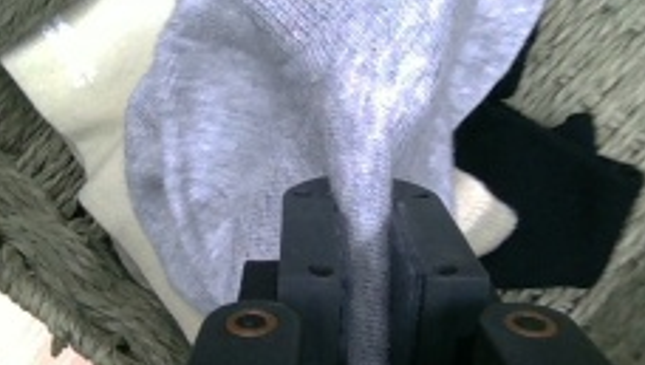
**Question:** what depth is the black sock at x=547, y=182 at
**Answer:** About 6.4 in

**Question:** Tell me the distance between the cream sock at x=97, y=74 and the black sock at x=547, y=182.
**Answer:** About 5.0 in

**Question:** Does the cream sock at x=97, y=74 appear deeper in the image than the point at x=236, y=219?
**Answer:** Yes

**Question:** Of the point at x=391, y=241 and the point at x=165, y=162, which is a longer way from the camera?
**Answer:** The point at x=165, y=162

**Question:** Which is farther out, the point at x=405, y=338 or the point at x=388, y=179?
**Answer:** The point at x=388, y=179

